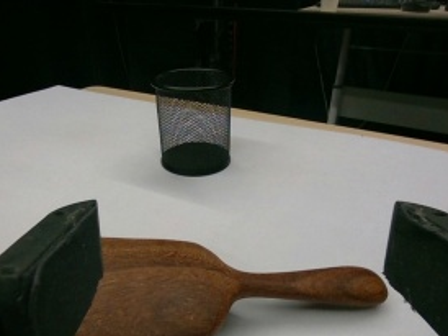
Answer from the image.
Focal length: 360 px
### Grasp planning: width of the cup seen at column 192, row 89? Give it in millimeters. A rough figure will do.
75

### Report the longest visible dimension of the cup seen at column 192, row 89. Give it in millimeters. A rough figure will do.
127

